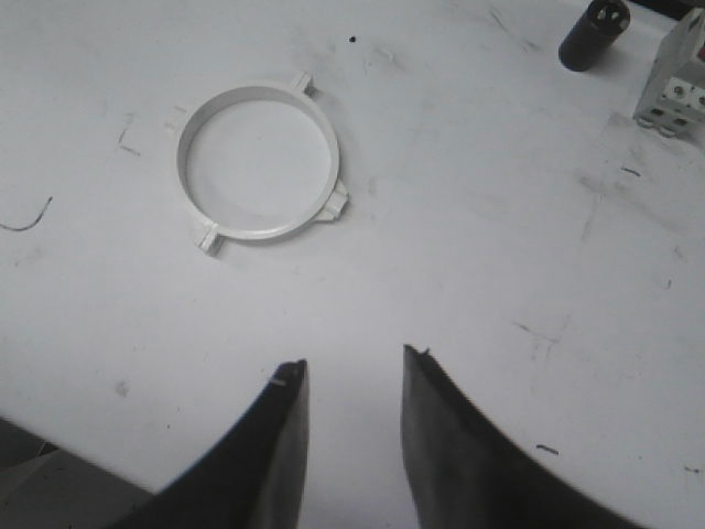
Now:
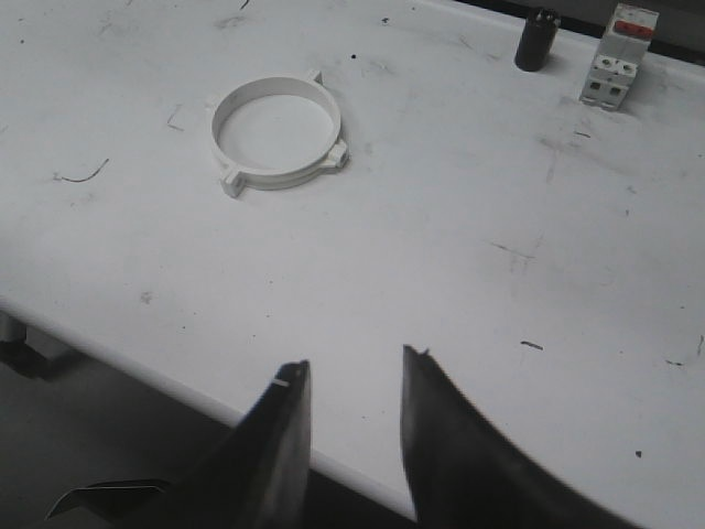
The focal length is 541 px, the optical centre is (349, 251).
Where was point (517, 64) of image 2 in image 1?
[561, 59]
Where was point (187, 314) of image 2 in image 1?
[169, 415]
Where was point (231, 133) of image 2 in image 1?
[202, 161]
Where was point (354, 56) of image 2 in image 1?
[353, 39]
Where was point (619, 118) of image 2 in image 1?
[678, 148]
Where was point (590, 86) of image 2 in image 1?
[651, 111]
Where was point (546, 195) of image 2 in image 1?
[580, 258]
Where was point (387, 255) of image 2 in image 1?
[393, 337]
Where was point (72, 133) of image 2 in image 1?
[1, 158]
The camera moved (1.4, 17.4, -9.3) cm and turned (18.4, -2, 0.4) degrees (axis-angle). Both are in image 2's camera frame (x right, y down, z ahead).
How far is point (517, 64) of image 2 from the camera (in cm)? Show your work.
Same point in image 1: (561, 59)
Lens distortion: small
Corrected for the turn = (561, 59) rotated by (-18.4, 2, -0.4) degrees = (569, 237)
Shift in y = 237 − 64 = 173 px
Pixels from centre = 237 − 251 = -14 px
Depth = (focal length × move down − pixels from centre × move ahead) ÷ shift = (541 × 17.4 − (-14) × (-9.3)) ÷ 173 = (9413.4 − 130.2) ÷ 173 = 9283.2 ÷ 173 = 53.7 cm
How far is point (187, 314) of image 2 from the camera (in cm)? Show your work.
Same point in image 1: (169, 415)
Lens distortion: small
Corrected for the turn = (169, 415) rotated by (-18.4, 2, -0.4) degrees = (163, 631)
Shift in y = 631 − 314 = 317 px
Pixels from centre = 631 − 251 = 380 px
Depth = (focal length × move down − pixels from centre × move ahead) ÷ shift = (541 × 17.4 − 380 × (-9.3)) ÷ 317 = (9413.4 − (-3534)) ÷ 317 = 12947.4 ÷ 317 = 40.8 cm
